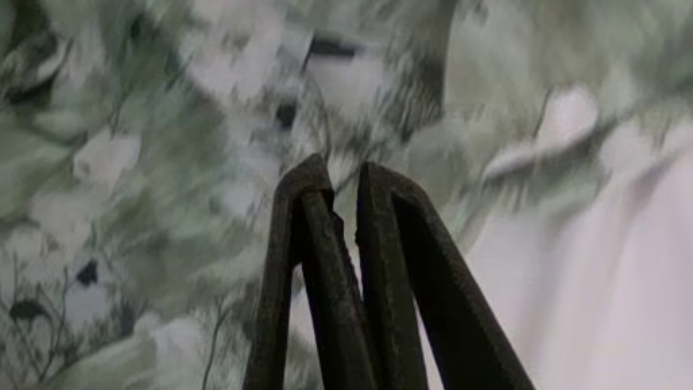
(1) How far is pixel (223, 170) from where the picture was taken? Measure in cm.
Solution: 40cm.
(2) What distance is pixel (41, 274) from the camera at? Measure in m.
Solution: 0.45m.
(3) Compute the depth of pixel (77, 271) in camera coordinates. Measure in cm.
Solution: 43cm.
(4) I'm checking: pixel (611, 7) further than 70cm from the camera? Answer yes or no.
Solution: No.
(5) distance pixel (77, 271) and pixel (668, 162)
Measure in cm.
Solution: 29cm.
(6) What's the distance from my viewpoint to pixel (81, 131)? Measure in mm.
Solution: 438mm.
